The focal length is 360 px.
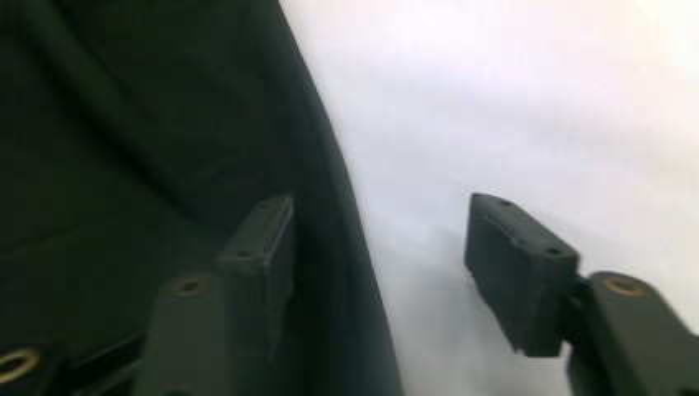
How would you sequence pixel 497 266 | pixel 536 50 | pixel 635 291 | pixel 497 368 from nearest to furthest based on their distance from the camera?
1. pixel 635 291
2. pixel 497 266
3. pixel 497 368
4. pixel 536 50

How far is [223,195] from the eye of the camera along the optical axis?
6.46 inches

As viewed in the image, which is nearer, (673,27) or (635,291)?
(635,291)

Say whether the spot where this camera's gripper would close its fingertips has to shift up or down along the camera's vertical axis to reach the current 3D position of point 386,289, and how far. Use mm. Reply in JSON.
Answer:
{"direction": "down", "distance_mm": 26}

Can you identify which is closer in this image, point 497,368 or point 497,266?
point 497,266

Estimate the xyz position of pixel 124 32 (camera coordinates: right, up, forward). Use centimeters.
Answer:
(-11.3, 8.3, 17.8)

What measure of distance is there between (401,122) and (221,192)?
87 mm

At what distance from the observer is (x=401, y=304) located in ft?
0.407

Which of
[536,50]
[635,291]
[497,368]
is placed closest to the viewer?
[635,291]

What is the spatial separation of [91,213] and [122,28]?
0.306 ft

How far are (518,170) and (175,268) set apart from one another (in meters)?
0.149

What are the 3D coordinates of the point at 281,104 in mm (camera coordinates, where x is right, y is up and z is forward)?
(-31, 42, 162)

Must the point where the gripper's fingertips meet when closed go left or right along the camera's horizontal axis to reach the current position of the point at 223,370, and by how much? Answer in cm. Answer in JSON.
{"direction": "left", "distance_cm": 2.6}

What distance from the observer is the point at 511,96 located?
150 mm

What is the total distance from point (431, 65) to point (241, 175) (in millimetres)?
99

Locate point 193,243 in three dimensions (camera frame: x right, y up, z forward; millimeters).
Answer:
(-70, -21, 162)

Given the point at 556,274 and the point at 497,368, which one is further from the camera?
the point at 497,368

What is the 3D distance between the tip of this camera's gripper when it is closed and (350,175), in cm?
4.0

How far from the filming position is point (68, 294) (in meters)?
0.151

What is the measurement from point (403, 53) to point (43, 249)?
0.606ft

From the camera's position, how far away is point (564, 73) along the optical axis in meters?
0.153

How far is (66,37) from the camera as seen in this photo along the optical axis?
17.6 cm

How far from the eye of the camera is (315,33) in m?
0.173

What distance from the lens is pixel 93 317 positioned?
0.146 meters

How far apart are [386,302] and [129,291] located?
0.110m

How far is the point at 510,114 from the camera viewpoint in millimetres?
147

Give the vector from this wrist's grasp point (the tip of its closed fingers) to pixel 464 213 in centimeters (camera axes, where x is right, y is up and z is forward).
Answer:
(3.6, 0.0, 2.7)
